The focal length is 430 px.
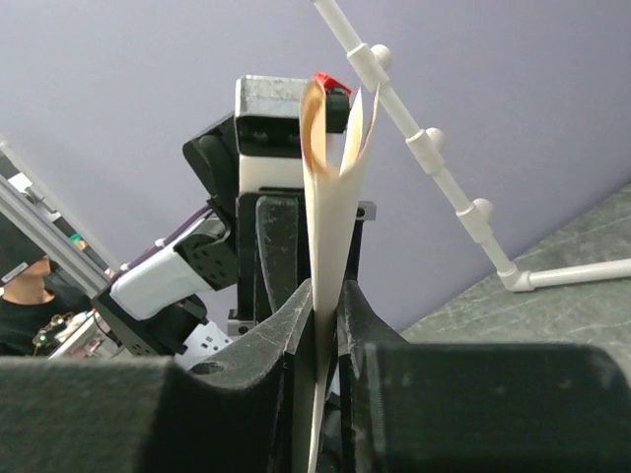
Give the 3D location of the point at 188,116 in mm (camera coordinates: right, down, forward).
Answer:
(-220, -209, 762)

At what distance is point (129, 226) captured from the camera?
82.6 cm

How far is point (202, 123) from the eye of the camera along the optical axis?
768 mm

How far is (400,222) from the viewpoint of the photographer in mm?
790

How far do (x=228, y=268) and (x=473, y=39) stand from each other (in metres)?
0.587

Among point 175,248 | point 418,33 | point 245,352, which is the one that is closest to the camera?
point 245,352

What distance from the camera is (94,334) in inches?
37.31

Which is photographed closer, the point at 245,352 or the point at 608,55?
the point at 245,352

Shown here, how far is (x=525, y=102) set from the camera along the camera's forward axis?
72.7 centimetres

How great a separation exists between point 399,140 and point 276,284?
575 millimetres

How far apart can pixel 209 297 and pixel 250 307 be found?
578mm

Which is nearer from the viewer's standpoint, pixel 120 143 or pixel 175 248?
pixel 175 248

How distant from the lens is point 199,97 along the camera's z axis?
0.752m

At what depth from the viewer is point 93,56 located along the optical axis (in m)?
0.730

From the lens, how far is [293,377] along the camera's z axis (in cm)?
8.2

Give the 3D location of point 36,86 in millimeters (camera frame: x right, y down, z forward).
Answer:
(-466, -252, 746)

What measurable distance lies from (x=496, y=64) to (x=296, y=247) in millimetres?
648
